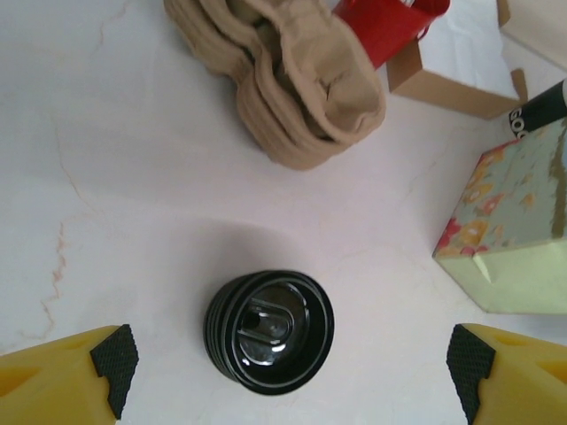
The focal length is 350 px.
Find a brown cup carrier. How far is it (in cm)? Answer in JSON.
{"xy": [310, 95], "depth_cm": 25.8}
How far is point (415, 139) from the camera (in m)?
0.462
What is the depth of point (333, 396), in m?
0.333
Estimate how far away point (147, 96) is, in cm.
32.0
